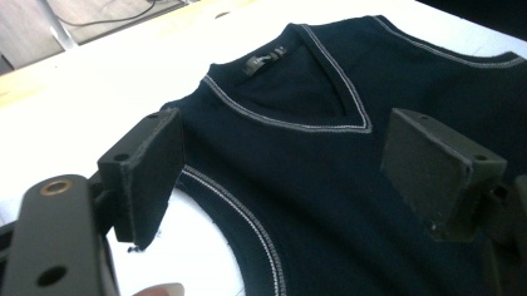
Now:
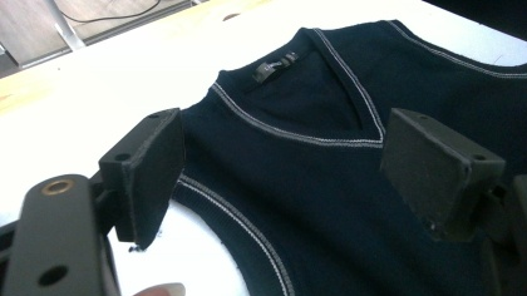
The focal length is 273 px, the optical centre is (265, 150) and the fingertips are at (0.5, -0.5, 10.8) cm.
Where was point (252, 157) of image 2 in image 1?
[244, 144]
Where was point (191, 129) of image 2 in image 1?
[185, 119]
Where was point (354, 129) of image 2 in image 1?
[338, 116]
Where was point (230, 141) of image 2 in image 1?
[222, 129]
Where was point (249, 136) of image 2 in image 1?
[239, 124]
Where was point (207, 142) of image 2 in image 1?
[200, 131]
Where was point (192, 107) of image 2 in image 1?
[185, 98]
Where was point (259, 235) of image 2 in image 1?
[256, 223]
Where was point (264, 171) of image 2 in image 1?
[255, 157]
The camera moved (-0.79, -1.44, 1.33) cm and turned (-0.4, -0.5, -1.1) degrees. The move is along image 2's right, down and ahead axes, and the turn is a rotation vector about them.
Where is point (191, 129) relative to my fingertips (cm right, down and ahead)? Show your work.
Match in image 1: (185, 119)
Lens distortion: small, but the point shifts too little to triangulate reliably
Depth: about 24.6 cm
Right of the camera = (x - centre x) * depth / focal length = (191 - 265) * 24.6 / 273 = -6.7 cm
Down from the camera = (y - centre y) * depth / focal length = (129 - 150) * 24.6 / 273 = -1.9 cm
Offset = (right, down, depth) - fingertips = (-6.7, -1.9, 24.6) - (0.5, -0.5, 10.8) = (-7.2, -1.4, 13.8) cm
Between the fingers? no
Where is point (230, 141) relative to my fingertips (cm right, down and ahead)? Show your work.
Match in image 1: (222, 129)
Lens distortion: small
Corrected for the turn = (222, 129) rotated by (0.4, 0.5, 1.1) degrees = (225, 126)
Shift in y = 126 - 141 = -15 px
Pixels from centre = 126 - 150 = -24 px
Depth = (focal length * move down - pixels from centre * move ahead) / shift = (273 * (-1.44) - (-24) * 1.33) / (-15) = (-393.12 - (-31.92)) / (-15) = -361.2 / (-15) = 24.1 cm
Right of the camera = (x - centre x) * depth / focal length = (230 - 265) * 24.1 / 273 = -3.1 cm
Down from the camera = (y - centre y) * depth / focal length = (141 - 150) * 24.1 / 273 = -0.8 cm
Offset = (right, down, depth) - fingertips = (-3.1, -0.8, 24.1) - (0.5, -0.5, 10.8) = (-3.6, -0.3, 13.3) cm
Between the fingers? no
